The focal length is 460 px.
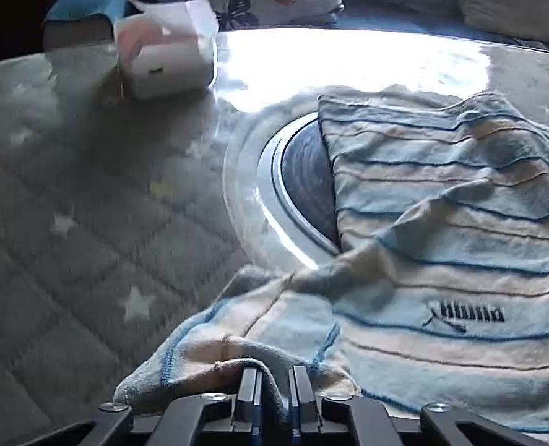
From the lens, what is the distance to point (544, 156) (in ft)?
1.277

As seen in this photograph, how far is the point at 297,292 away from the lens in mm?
264

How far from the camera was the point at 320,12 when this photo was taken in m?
1.476

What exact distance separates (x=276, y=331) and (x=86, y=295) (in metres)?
0.126

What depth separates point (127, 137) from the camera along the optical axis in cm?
39.7

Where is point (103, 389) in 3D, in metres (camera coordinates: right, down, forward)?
(-0.093, 0.089, 0.226)

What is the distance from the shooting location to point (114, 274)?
0.284 meters

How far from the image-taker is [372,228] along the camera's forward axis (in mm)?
324

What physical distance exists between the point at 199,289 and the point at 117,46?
32.0cm

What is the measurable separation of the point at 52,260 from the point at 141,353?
10.2 centimetres

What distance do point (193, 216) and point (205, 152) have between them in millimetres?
80

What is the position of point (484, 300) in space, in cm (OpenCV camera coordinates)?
(13.8, 4.9, 27.8)

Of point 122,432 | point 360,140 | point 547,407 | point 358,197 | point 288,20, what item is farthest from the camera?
point 288,20

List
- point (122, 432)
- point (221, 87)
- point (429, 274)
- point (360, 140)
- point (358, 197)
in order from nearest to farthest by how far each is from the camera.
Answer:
1. point (122, 432)
2. point (429, 274)
3. point (358, 197)
4. point (360, 140)
5. point (221, 87)

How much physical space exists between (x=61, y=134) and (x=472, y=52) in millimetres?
567

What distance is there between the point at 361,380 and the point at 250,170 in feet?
0.651

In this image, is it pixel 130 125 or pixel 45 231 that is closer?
pixel 45 231

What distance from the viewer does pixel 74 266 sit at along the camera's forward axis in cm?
28.7

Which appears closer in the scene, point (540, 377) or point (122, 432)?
point (122, 432)

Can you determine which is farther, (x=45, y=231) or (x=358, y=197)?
(x=358, y=197)

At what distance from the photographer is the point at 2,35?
1805 millimetres

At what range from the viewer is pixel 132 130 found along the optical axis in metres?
0.404

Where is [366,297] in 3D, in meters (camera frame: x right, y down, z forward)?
(0.056, 0.045, 0.273)
